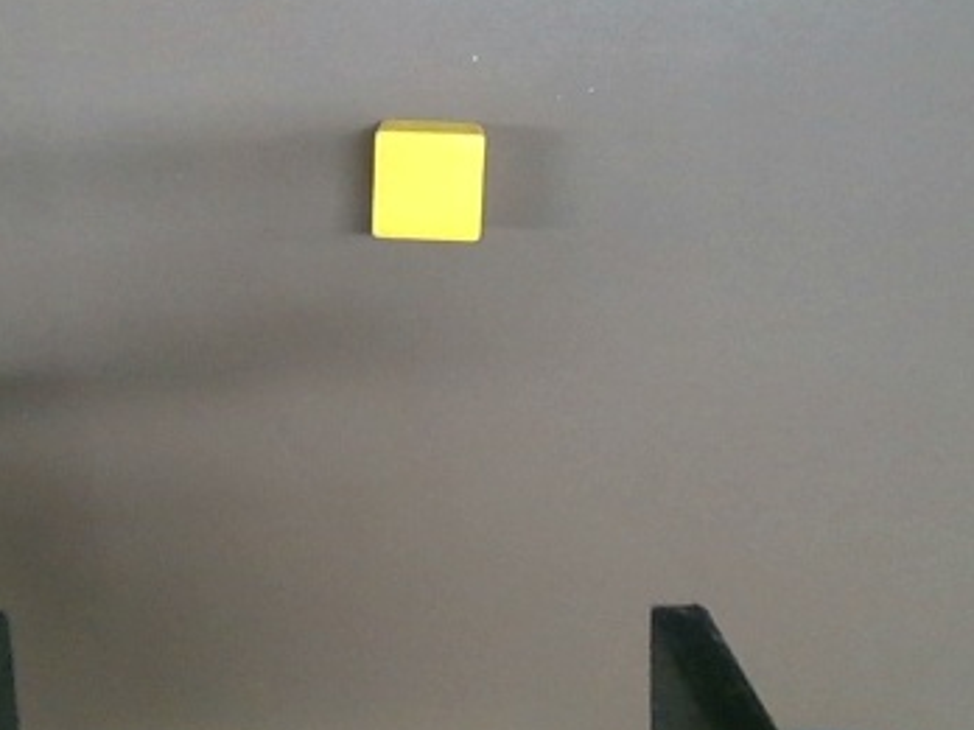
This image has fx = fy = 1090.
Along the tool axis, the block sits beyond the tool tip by 335 mm.
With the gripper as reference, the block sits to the right.
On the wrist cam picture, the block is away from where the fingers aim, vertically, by 54 mm up.
